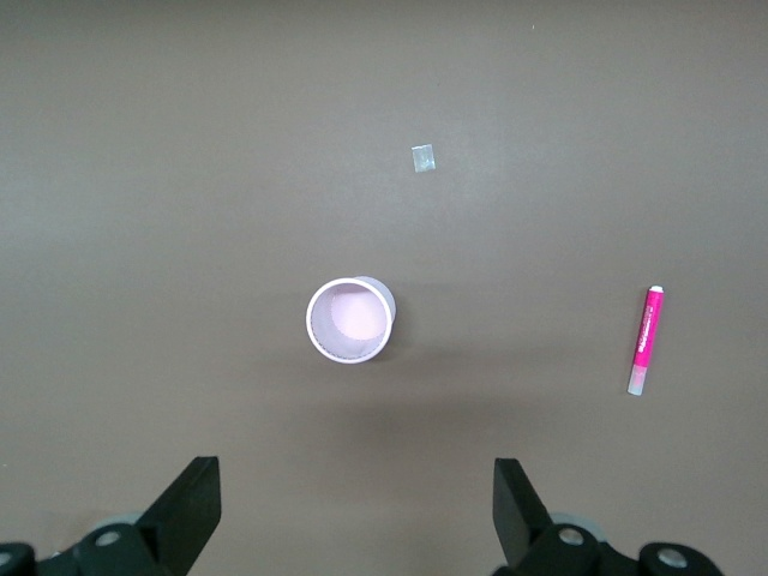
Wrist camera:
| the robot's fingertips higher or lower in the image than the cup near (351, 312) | lower |
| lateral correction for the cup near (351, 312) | left 3.6 cm |
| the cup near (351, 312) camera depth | 57.3 cm |
